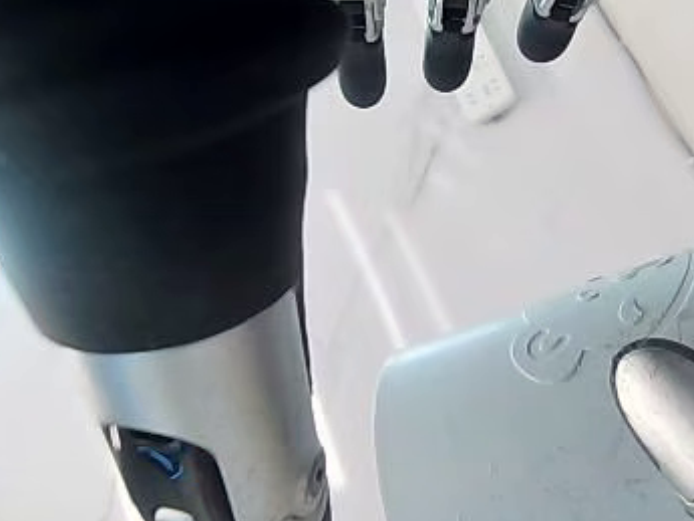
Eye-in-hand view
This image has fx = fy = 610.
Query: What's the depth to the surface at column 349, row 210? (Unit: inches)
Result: 37.4 inches
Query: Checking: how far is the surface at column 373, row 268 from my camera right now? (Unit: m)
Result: 0.899 meters
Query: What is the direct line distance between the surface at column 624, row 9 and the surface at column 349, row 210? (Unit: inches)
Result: 19.6 inches
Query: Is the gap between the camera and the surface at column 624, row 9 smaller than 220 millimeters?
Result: No
